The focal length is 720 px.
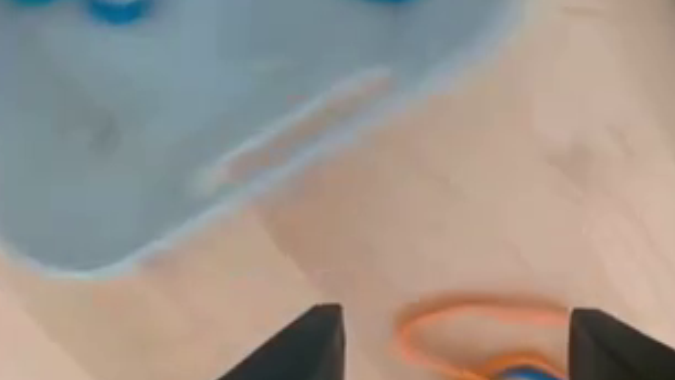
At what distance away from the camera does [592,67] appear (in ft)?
0.746

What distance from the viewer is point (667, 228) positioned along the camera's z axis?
249 millimetres

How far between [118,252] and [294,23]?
0.104m

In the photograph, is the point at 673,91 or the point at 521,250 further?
the point at 521,250

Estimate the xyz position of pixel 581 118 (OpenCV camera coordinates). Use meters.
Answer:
(0.082, -0.024, 0.234)

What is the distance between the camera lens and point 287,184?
248mm

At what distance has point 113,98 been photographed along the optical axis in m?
0.238

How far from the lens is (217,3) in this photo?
0.223 metres

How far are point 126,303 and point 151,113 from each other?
7.4cm

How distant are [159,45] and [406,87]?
0.257 feet

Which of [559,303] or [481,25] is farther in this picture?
[559,303]

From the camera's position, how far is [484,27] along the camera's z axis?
0.224m

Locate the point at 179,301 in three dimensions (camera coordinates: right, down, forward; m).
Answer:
(-0.057, 0.041, 0.266)

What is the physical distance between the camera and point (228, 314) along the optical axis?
268 millimetres

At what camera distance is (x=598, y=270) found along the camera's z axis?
0.256m

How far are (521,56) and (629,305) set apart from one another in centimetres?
10.6

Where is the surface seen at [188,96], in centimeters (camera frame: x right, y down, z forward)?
(-4.7, -3.0, 23.3)

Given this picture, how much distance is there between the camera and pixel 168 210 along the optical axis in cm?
25.3

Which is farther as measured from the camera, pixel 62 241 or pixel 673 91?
pixel 62 241

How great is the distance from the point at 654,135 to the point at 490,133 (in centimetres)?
5.6

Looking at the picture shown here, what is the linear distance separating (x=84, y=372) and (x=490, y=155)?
173mm
